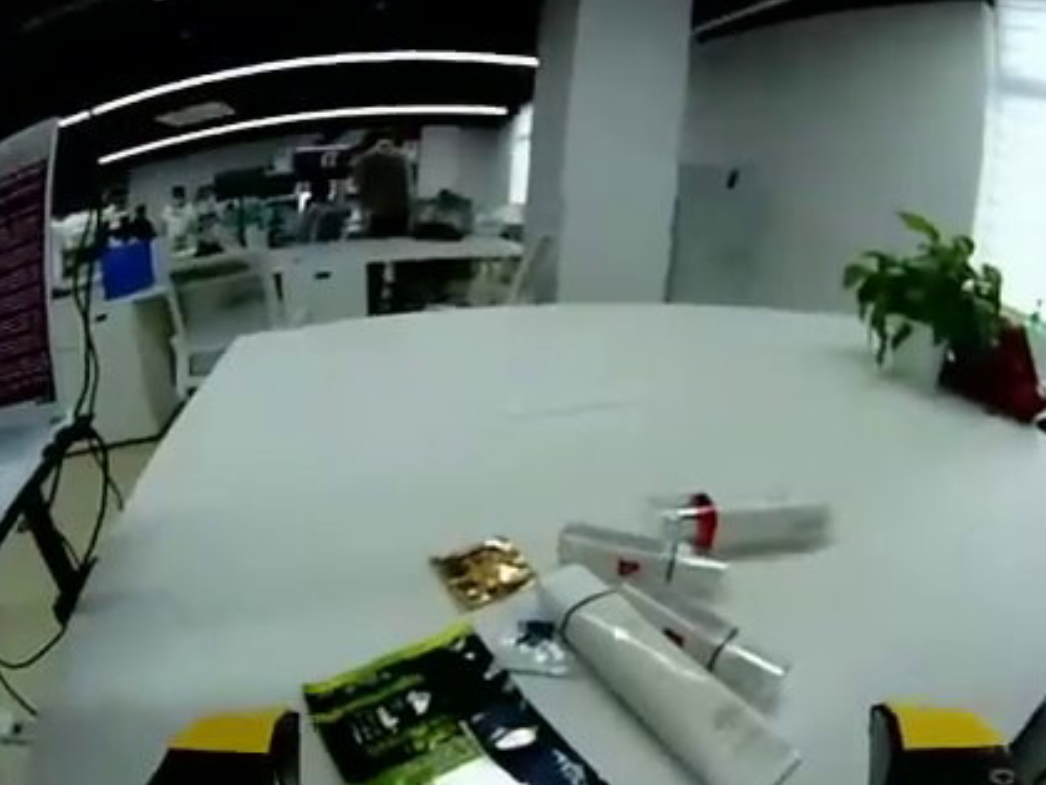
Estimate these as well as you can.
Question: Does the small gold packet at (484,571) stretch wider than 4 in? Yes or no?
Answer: no

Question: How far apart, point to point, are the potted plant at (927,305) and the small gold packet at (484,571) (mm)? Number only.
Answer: 961

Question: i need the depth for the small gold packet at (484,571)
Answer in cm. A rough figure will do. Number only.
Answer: 38

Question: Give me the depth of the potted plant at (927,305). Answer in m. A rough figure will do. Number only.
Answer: 0.84

